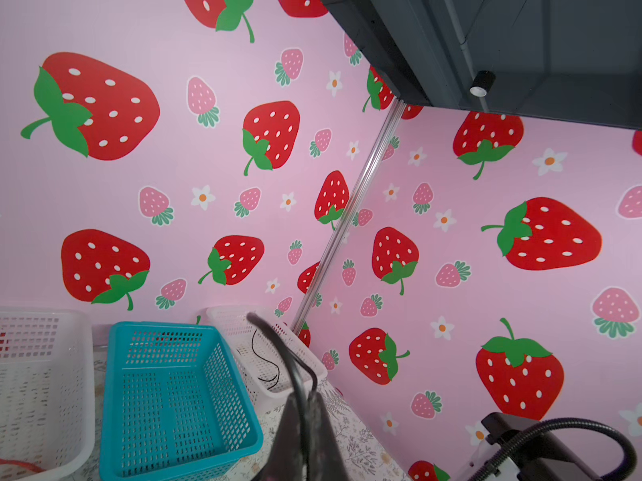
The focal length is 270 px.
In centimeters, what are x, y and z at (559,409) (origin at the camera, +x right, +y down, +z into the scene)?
(53.4, 35.5, 62.2)

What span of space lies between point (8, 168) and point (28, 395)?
0.389m

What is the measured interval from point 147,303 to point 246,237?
31.8cm

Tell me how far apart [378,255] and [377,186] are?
9.44 inches

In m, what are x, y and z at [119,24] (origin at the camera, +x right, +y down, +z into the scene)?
(-0.361, -0.361, 0.478)

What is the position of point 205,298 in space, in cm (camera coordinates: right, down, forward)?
(-36.1, 17.0, 81.1)

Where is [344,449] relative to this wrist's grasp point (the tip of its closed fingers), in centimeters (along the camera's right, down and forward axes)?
(6.8, 47.2, 61.6)

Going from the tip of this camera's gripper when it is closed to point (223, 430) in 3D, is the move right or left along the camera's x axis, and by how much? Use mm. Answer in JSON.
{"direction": "left", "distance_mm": 210}

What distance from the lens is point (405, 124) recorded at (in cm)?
98.6

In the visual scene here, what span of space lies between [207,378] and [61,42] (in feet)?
2.301

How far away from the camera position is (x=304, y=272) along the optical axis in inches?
42.15

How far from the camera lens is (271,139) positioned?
758mm

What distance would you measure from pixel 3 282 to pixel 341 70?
93.5 cm

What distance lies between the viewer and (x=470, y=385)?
73.2 cm

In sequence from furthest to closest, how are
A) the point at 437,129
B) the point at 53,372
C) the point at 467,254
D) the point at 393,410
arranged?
the point at 437,129 → the point at 393,410 → the point at 467,254 → the point at 53,372

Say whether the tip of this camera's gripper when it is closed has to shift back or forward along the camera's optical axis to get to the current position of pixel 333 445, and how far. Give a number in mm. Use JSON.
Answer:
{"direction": "back", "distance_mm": 26}

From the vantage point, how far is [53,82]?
447 millimetres

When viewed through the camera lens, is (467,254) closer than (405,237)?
Yes

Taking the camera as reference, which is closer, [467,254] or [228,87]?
[228,87]

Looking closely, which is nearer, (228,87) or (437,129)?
(228,87)

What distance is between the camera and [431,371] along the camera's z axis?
79.8 centimetres

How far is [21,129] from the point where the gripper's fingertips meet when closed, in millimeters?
658

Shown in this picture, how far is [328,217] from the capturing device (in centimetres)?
103.3

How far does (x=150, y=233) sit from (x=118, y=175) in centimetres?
14.2

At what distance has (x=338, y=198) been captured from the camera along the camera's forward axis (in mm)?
1025

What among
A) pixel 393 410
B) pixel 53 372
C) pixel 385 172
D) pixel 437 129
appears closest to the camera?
pixel 53 372

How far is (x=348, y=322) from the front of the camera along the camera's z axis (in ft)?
3.302
